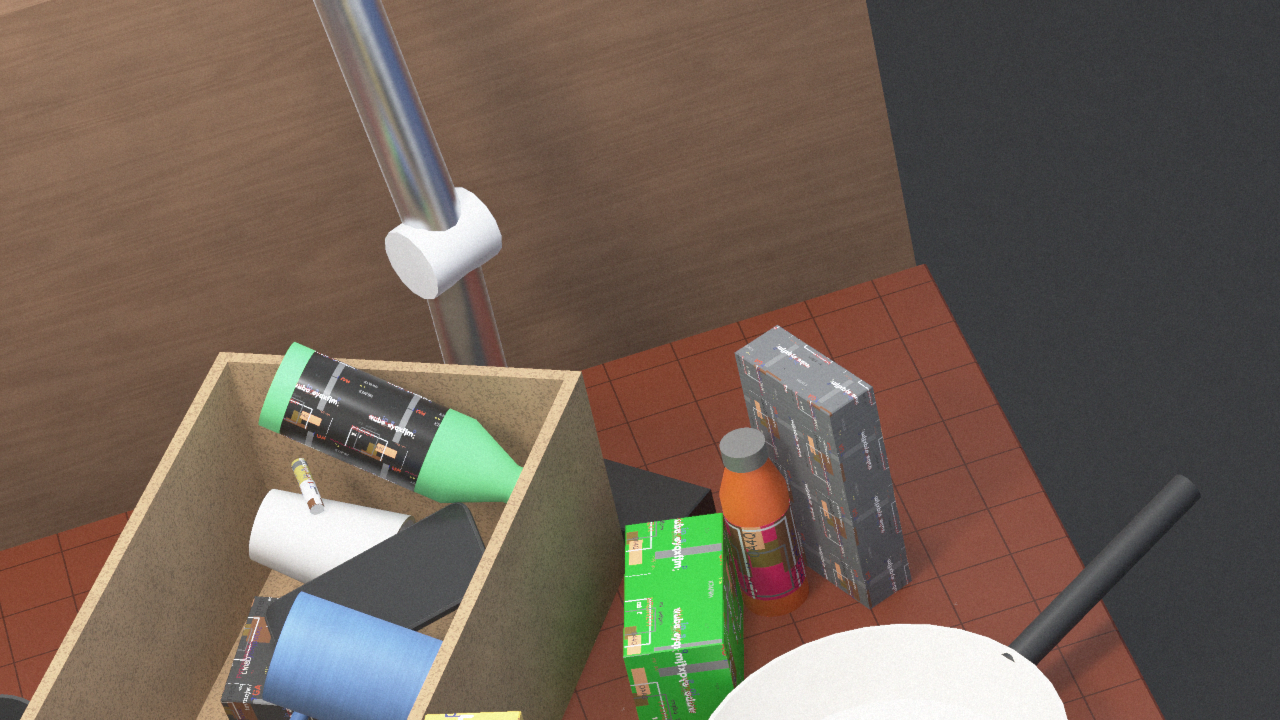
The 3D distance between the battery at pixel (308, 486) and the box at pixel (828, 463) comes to 1 foot.
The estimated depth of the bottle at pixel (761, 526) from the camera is 11 feet.
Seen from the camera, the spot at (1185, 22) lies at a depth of 17 feet.
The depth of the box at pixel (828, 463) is 10 feet.
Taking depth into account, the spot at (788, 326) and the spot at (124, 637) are 2 feet apart.
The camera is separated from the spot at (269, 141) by 11 feet.
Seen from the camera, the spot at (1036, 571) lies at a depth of 11 feet.
